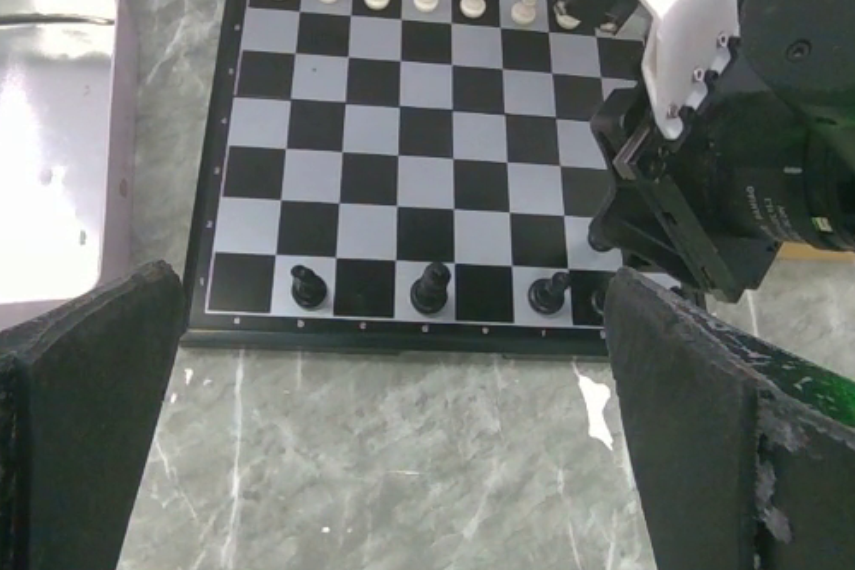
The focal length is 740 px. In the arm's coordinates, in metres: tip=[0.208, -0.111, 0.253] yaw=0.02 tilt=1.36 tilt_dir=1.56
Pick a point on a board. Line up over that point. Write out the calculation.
Board: pixel (399, 154)
Going straight down, the gripper lands at: (341, 444)
Gap right in the picture ≈ 0.023 m
Gap up in the picture ≈ 0.156 m
Picture right, in the arm's axes = (cos(yaw), sin(yaw)) = (cos(0.02), sin(0.02)) = (1.000, 0.020)
Picture up, in the arm's axes = (-sin(yaw), cos(yaw)) = (-0.020, 1.000)
Move = gap right * picture right + gap up * picture up = 0.023 * (1.000, 0.020) + 0.156 * (-0.020, 1.000) = (0.020, 0.156) m
New position = tip + move = (0.208, -0.111) + (0.020, 0.156) = (0.228, 0.045) m
Distance to move = sqrt(0.020^2 + 0.156^2) = 0.157 m
Already lined up (within 0.02 m)? 0.157 >= 0.02, so no
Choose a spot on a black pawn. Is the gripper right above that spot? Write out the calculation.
Black pawn: pixel (430, 288)
Going straight down, the gripper lands at: (341, 444)
Gap right in the picture ≈ 0.039 m
Gap up in the picture ≈ 0.072 m
Picture right, in the arm's axes = (cos(yaw), sin(yaw)) = (cos(0.02), sin(0.02)) = (1.000, 0.020)
Picture up, in the arm's axes = (-sin(yaw), cos(yaw)) = (-0.020, 1.000)
Move = gap right * picture right + gap up * picture up = 0.039 * (1.000, 0.020) + 0.072 * (-0.020, 1.000) = (0.038, 0.073) m
New position = tip + move = (0.208, -0.111) + (0.038, 0.073) = (0.246, -0.038) m
Distance to move = sqrt(0.038^2 + 0.073^2) = 0.082 m
Lined up (within 0.02 m)? 0.082 >= 0.02, so no
